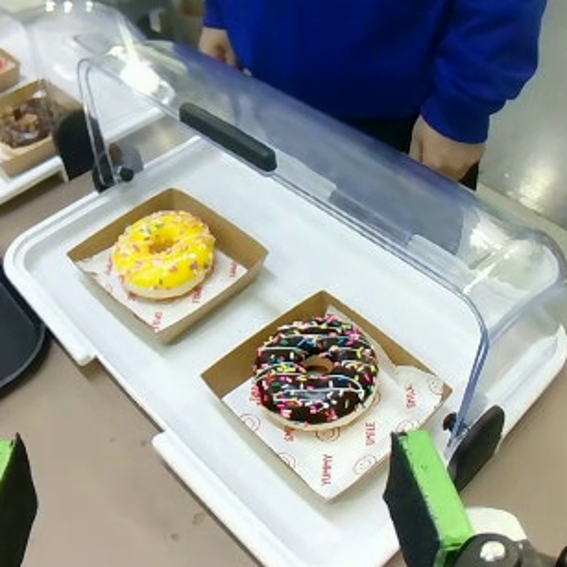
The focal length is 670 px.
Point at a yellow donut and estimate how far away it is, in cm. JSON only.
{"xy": [163, 253], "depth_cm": 58.6}
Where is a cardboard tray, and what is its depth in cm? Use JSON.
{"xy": [233, 239], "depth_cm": 60.1}
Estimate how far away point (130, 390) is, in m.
0.505
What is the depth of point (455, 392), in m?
0.480
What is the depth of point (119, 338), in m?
0.562
